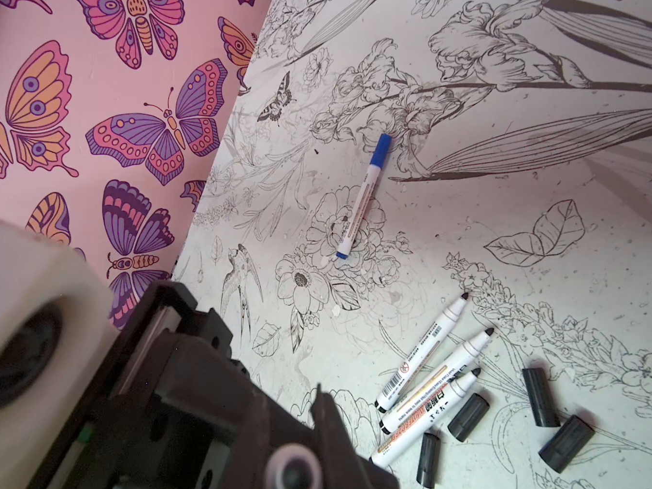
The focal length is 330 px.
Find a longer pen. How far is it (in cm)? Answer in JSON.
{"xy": [468, 351], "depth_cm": 25.6}
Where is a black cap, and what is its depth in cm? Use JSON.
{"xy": [574, 433], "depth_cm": 20.6}
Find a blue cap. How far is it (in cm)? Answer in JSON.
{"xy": [381, 153], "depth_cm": 35.7}
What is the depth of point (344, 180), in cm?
39.7
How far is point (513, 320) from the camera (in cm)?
25.0
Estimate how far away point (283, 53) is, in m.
0.552
